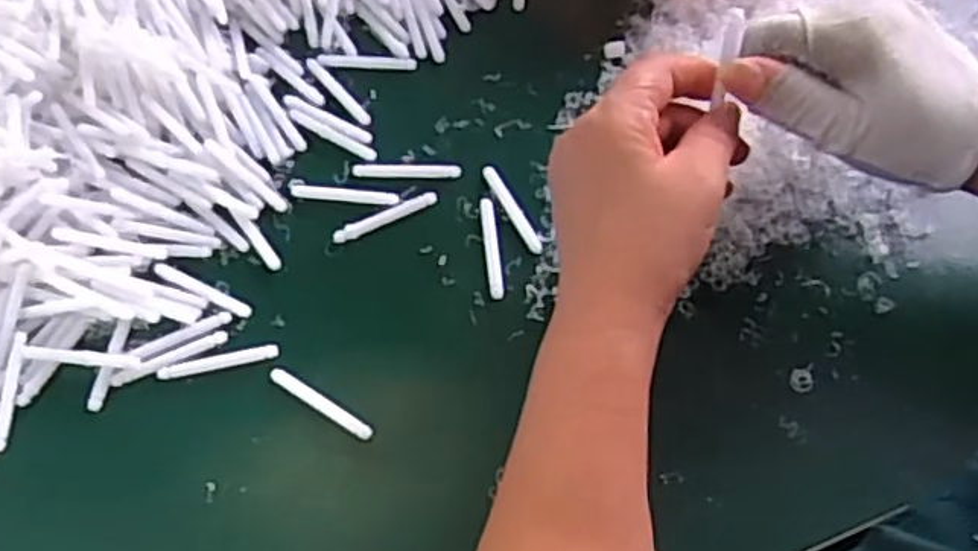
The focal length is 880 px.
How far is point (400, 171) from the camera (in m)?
0.49
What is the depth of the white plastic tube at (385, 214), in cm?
48.1
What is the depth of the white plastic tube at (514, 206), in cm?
48.2
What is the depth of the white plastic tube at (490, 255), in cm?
47.4
